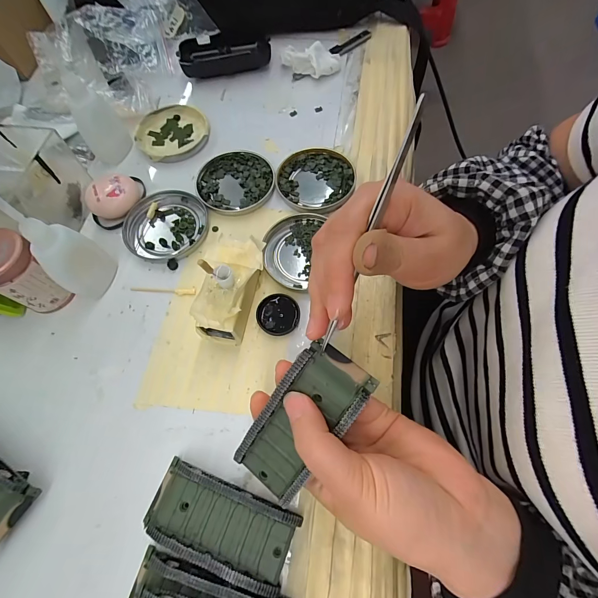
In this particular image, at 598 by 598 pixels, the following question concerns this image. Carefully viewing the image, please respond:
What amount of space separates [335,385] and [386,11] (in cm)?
52.4

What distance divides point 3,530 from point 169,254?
0.22 m

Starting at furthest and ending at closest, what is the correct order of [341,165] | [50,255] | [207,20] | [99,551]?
[207,20] → [341,165] → [50,255] → [99,551]

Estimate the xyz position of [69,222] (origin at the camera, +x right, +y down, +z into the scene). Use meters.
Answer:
(-0.223, -0.074, 0.315)

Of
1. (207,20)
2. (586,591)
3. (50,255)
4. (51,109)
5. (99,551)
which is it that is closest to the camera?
(586,591)

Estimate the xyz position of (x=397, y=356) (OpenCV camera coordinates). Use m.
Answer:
(0.080, 0.047, 0.262)

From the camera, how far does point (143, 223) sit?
322 millimetres

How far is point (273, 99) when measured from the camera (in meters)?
0.39

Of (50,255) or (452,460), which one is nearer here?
(452,460)

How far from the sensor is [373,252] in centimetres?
14.0

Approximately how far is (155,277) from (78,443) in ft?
0.47

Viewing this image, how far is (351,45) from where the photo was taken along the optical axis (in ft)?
1.40

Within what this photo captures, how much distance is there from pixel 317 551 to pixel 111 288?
264 millimetres

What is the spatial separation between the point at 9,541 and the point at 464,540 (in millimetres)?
280

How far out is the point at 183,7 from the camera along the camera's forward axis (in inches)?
16.86

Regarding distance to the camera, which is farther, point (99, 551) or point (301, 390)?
point (99, 551)

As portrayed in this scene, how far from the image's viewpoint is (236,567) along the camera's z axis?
199 millimetres

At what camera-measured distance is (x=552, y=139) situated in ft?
0.97

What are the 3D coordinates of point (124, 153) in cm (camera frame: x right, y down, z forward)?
(-19.1, -16.0, 35.6)

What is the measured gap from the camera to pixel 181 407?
9.84 inches

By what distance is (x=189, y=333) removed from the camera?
272 mm

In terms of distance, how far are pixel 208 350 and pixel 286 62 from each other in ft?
1.21

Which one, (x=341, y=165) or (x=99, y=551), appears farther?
(x=341, y=165)
